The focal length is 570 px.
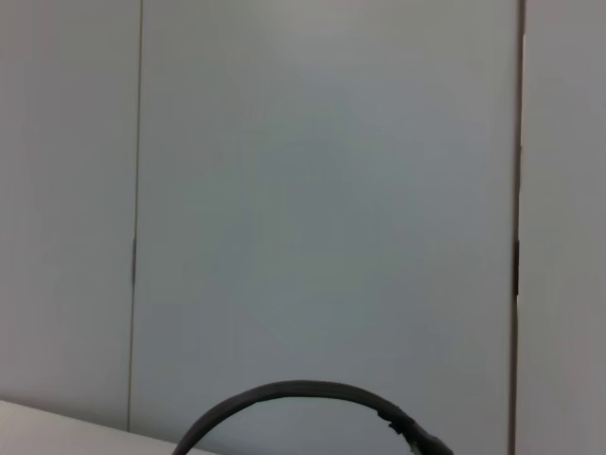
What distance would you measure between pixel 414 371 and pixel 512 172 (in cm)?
17.7

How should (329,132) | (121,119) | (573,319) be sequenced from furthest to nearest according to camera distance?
(121,119) → (329,132) → (573,319)

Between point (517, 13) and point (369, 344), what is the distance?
28.9cm

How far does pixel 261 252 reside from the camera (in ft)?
1.793

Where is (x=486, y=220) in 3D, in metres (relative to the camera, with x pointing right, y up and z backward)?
(0.138, 0.006, -0.449)

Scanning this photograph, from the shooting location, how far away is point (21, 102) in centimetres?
69.2

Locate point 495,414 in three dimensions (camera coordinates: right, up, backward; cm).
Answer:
(14.2, -14.2, -44.2)

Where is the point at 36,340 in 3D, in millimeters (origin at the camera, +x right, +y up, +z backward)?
(-320, -132, -679)

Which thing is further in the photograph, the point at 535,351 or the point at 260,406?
the point at 260,406

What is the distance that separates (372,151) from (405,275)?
11.0 cm

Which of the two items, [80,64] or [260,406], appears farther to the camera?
[80,64]

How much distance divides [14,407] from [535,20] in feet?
2.194

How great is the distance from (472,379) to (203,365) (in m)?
0.267

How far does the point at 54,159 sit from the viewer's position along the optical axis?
2.199 feet

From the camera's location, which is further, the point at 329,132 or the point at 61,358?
the point at 61,358

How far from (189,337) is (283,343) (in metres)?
0.112

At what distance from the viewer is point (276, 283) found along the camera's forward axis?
0.538 meters

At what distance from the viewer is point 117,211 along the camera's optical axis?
632 millimetres

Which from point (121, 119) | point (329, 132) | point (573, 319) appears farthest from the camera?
point (121, 119)

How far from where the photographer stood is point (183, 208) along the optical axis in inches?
23.36

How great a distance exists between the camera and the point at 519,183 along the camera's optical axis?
1.443ft

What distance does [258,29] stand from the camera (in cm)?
55.3

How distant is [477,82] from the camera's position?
456 millimetres
